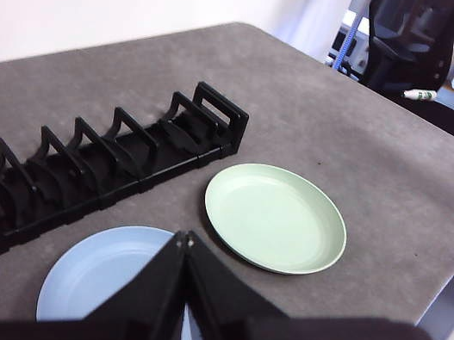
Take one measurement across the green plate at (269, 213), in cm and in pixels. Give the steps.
Physical size ~ 20.0 cm
Edge pixels: (209, 186), (342, 252)
Size in pixels = sqrt((342 - 209)**2 + (252 - 186)**2) = 148 px
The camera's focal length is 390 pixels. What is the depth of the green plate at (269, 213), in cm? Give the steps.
Depth = focal length * physical size / size in pixels = 390 * 20.0 / 148 = 52.7 cm
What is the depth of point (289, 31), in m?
1.38
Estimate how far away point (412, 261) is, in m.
0.56
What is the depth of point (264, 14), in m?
1.23
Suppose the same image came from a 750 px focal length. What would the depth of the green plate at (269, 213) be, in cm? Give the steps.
Depth = focal length * physical size / size in pixels = 750 * 20.0 / 148 = 101.4 cm
